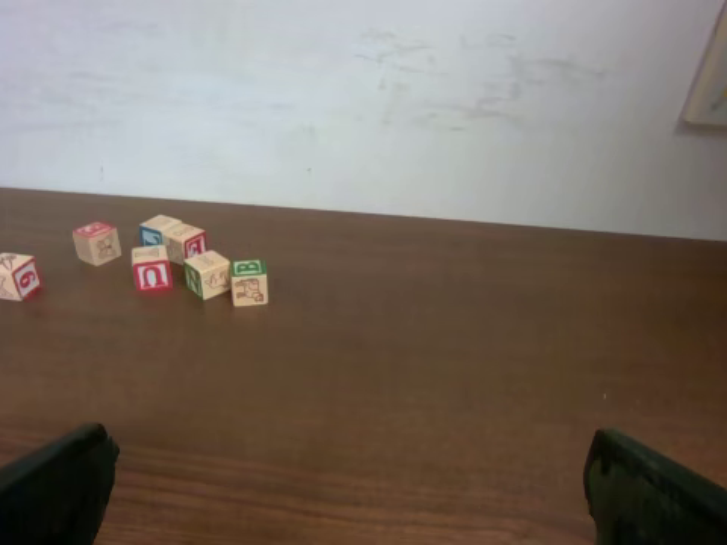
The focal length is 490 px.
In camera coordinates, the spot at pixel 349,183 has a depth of 611 mm.
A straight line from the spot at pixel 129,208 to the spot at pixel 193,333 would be 282 mm long.
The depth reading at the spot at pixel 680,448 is 327 mm.
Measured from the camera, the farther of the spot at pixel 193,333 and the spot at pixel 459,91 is the spot at pixel 459,91.
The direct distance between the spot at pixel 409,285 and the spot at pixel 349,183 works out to 188 mm.
